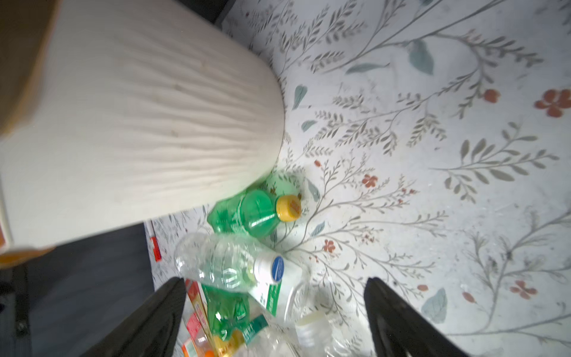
[request] sideways offset the yellow-capped green bottle at column 252, row 212 vs gripper
Report lengths in cm.
[reply] Seen from the wrist camera, the yellow-capped green bottle at column 252, row 212 is offset from the fingertips by 2.6 cm to the left.
[request] What's the approach-axis offset to the yellow-capped green bottle at column 252, row 212 from the fingertips? Report lengths in cm.
[reply] Ignoring sideways offset, the yellow-capped green bottle at column 252, row 212 is ahead of the fingertips along the approach axis by 14.8 cm.
